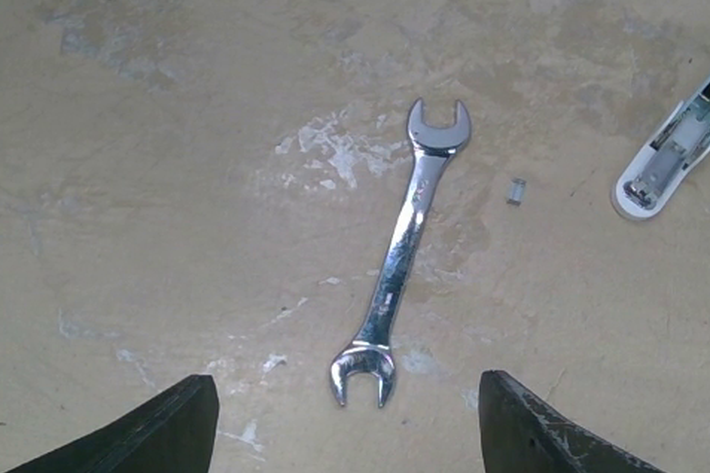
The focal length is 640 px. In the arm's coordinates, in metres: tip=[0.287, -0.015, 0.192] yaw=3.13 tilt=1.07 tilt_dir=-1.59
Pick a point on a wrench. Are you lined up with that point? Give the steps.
Wrench: pixel (365, 356)
Where the gripper would land if it went straight down: (358, 409)
Gap right in the image ≈ 0.004 m
Gap up in the image ≈ 0.027 m
Image right, in the arm's axes = (cos(yaw), sin(yaw)) = (cos(3.13), sin(3.13)) = (-1.000, 0.012)
Image up, in the arm's axes = (-sin(yaw), cos(yaw)) = (-0.012, -1.000)
Move = gap right × image right + gap up × image up = 0.004 × (-1.000, 0.012) + 0.027 × (-0.012, -1.000) = (-0.004, -0.027) m
Target = tip + move = (0.287, -0.015) + (-0.004, -0.027) = (0.283, -0.042) m
Distance to move = √((-0.004)² + (-0.027)²) = 0.027 m
Lined up (within 0.02 m)? 0.027 ≥ 0.02, so no
